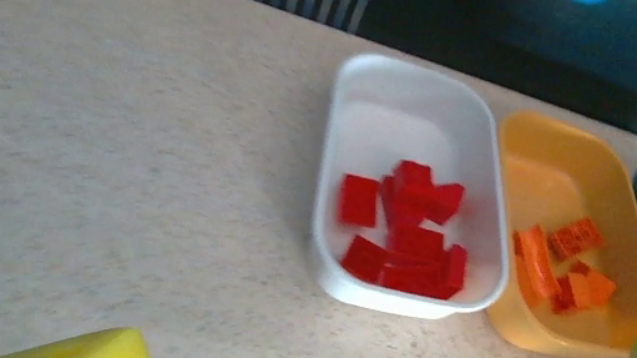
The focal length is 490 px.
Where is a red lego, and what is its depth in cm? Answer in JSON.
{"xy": [359, 191], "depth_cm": 42.5}
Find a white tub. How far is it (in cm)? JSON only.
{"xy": [395, 110], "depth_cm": 51.6}
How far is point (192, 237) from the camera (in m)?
0.38
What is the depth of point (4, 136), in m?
0.36
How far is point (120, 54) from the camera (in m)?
0.44
